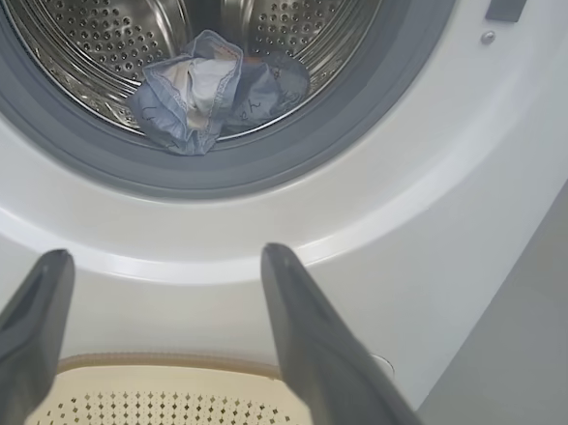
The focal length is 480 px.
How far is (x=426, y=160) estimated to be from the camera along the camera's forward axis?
367mm

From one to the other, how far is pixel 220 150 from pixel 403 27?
0.15 meters

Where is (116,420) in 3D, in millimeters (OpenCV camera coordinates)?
(-157, 199, 439)

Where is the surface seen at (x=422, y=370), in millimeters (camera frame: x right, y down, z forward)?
(132, 156, 515)

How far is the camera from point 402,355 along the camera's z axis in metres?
0.49

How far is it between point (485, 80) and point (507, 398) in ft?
1.44

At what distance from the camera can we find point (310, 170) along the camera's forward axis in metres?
0.36

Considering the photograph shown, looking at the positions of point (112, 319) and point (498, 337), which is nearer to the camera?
point (112, 319)

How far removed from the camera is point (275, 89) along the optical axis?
1.344ft

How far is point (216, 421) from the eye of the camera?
46.2 cm

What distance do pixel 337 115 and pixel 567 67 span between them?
13.9 cm

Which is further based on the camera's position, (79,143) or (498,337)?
(498,337)

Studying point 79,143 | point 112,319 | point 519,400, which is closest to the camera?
point 79,143

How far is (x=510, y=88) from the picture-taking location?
1.109ft

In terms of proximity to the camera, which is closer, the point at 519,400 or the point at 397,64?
the point at 397,64

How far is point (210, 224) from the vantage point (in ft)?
1.23

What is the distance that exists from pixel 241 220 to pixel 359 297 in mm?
125

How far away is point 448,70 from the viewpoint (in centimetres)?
32.9

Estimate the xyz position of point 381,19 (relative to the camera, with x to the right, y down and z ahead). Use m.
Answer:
(0.063, -0.125, 0.316)

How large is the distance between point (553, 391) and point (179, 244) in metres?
0.52

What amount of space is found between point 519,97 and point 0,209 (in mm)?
371

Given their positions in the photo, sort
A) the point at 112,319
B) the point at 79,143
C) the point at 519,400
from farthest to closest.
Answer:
the point at 519,400, the point at 112,319, the point at 79,143

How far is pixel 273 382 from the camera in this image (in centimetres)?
43.2
